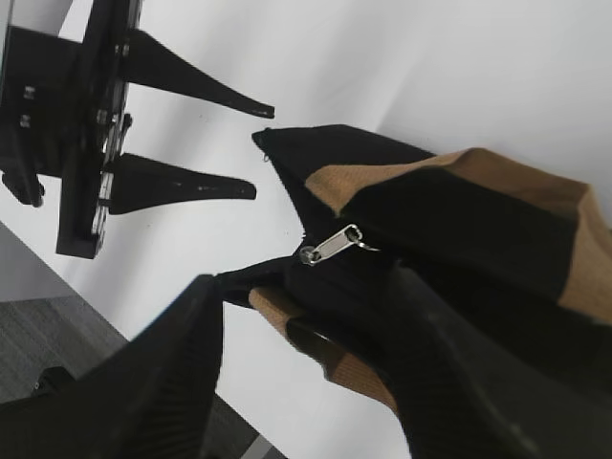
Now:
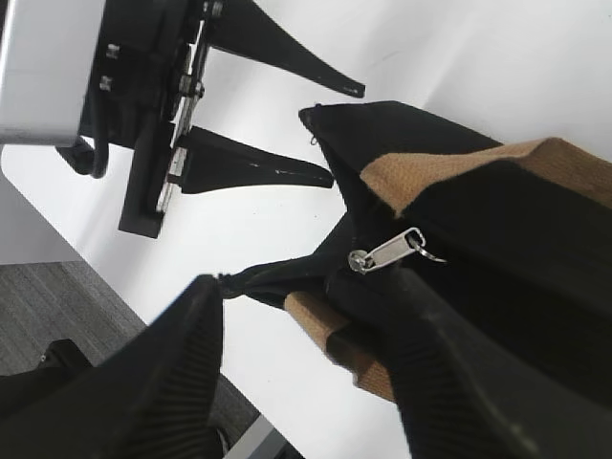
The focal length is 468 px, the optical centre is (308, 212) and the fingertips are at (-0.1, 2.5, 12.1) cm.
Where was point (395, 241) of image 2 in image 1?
[337, 236]
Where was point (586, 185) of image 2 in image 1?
[513, 186]
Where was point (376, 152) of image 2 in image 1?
[319, 165]
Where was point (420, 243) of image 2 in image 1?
[357, 237]
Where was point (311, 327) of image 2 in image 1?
[272, 316]
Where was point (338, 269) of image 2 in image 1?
[291, 264]
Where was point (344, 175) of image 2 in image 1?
[293, 185]
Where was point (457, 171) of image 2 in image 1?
[386, 177]
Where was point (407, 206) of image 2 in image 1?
[344, 206]
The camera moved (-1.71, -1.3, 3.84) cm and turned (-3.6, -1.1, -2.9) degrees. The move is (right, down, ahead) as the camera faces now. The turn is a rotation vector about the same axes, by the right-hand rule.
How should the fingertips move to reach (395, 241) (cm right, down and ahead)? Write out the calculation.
Same point in image 1: (337, 236)
Lens distortion: small
Corrected for the turn = (337, 236) rotated by (3.6, 1.1, 2.9) degrees = (345, 208)
Parallax in x = 345 - 395 = -50 px
Pixels from centre = 345 - 308 = 37 px
Depth = (focal length * move right - pixels from centre * move ahead) / parallax = (468 * (-1.71) - 37 * 3.84) / (-50) = (-800.28 - 142.08) / (-50) = -942.36 / (-50) = 18.8 cm
Right of the camera = (x - centre x) * depth / focal length = (395 - 308) * 18.8 / 468 = 3.5 cm
Down from the camera = (y - centre y) * depth / focal length = (241 - 212) * 18.8 / 468 = 1.2 cm
From the fingertips = (right, down, depth) - fingertips = (3.5, 1.2, 18.8) - (-0.1, 2.5, 12.1) = (3.6, -1.3, 6.7) cm
Between the fingers? no
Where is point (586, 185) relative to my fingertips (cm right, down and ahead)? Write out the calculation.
Same point in image 1: (513, 186)
Lens distortion: small
Corrected for the turn = (513, 186) rotated by (3.6, 1.1, 2.9) degrees = (527, 167)
Parallax in x = 527 - 586 = -59 px
Pixels from centre = 527 - 308 = 219 px
Depth = (focal length * move right - pixels from centre * move ahead) / parallax = (468 * (-1.71) - 219 * 3.84) / (-59) = (-800.28 - 840.96) / (-59) = -1641.24 / (-59) = 27.8 cm
Right of the camera = (x - centre x) * depth / focal length = (586 - 308) * 27.8 / 468 = 16.5 cm
Down from the camera = (y - centre y) * depth / focal length = (185 - 212) * 27.8 / 468 = -1.6 cm
From the fingertips = (right, down, depth) - fingertips = (16.5, -1.6, 27.8) - (-0.1, 2.5, 12.1) = (16.6, -4.1, 15.7) cm
Between the fingers? no
